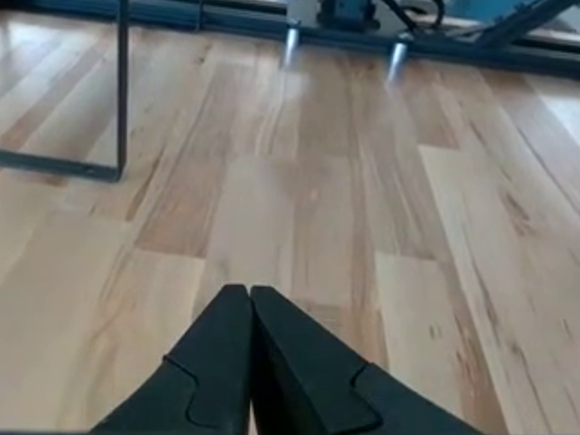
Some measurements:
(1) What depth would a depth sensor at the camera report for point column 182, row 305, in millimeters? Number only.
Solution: 270
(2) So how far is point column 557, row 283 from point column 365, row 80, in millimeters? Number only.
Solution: 279
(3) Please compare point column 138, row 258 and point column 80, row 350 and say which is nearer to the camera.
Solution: point column 80, row 350
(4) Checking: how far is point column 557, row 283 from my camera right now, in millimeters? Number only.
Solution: 336
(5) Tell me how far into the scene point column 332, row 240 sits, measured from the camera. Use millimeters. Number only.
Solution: 335
